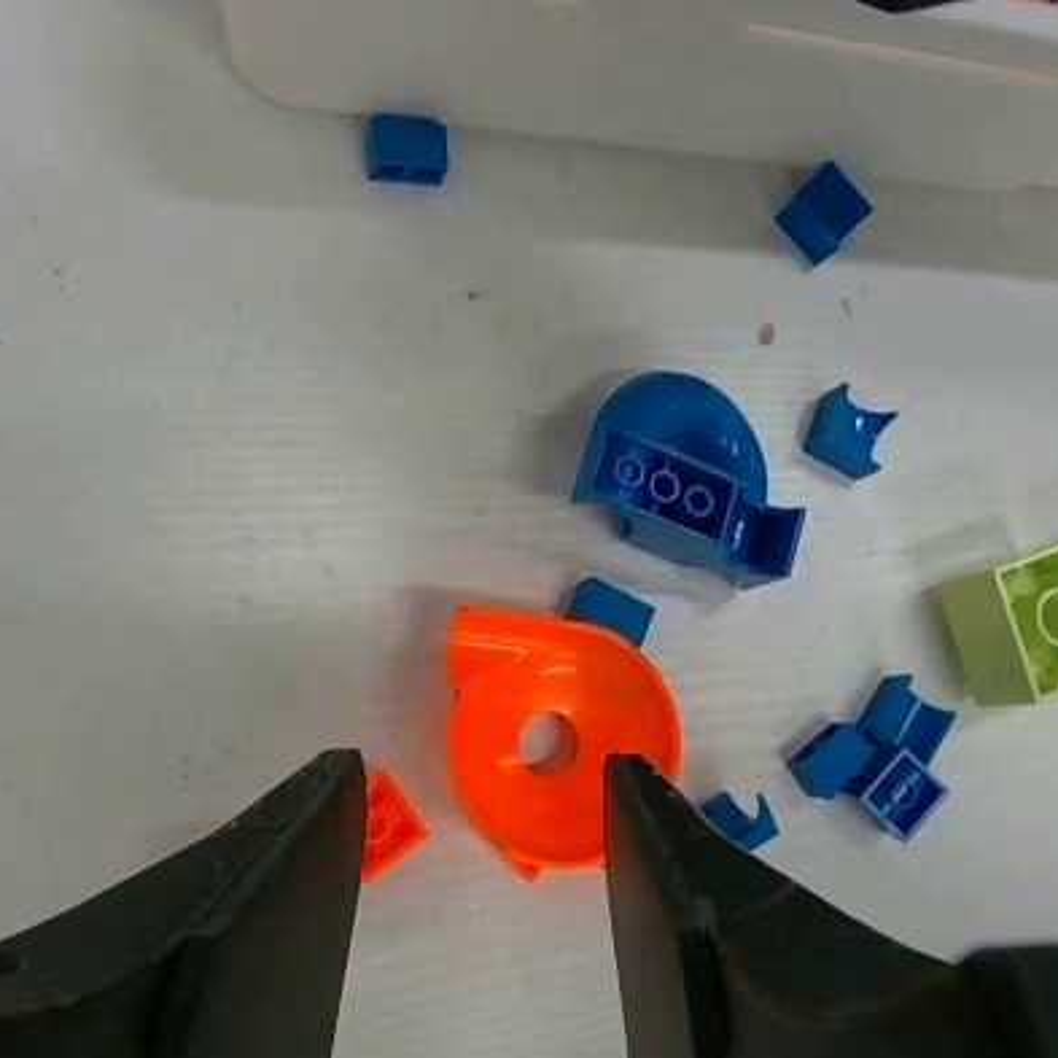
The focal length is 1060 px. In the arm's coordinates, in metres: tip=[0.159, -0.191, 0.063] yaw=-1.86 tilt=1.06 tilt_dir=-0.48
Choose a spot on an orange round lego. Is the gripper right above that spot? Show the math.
Orange round lego: at (523, 671)
Where the gripper would land: (411, 785)
Offset right in the image ≈ 0.018 m
Offset up in the image ≈ 0.022 m
Image right, in the arm's axes = (cos(yaw), sin(yaw)) = (cos(-1.86), sin(-1.86)) = (-0.285, -0.958)
Image up, in the arm's axes = (-sin(yaw), cos(yaw)) = (0.958, -0.285)
Move = offset right × image right + offset up × image up = 0.018 × (-0.285, -0.958) + 0.022 × (0.958, -0.285) = (0.016, -0.024) m
New position = tip + move = (0.159, -0.191) + (0.016, -0.024) = (0.175, -0.215) m
Distance to move = √(0.016² + (-0.024)²) = 0.029 m
Lined up (within 0.02 m)? 0.029 ≥ 0.02, so no
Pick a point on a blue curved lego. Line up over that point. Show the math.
Blue curved lego: at (674, 459)
Where the gripper would land: (411, 785)
Offset right in the image ≈ 0.048 m
Offset up in the image ≈ 0.066 m
Image right, in the arm's axes = (cos(yaw), sin(yaw)) = (cos(-1.86), sin(-1.86)) = (-0.285, -0.958)
Image up, in the arm's axes = (-sin(yaw), cos(yaw)) = (0.958, -0.285)
Move = offset right × image right + offset up × image up = 0.048 × (-0.285, -0.958) + 0.066 × (0.958, -0.285) = (0.050, -0.065) m
New position = tip + move = (0.159, -0.191) + (0.050, -0.065) = (0.209, -0.256) m
Distance to move = √(0.050² + (-0.065)²) = 0.082 m
Lined up before moving (within 0.02 m)? 0.082 ≥ 0.02, so no
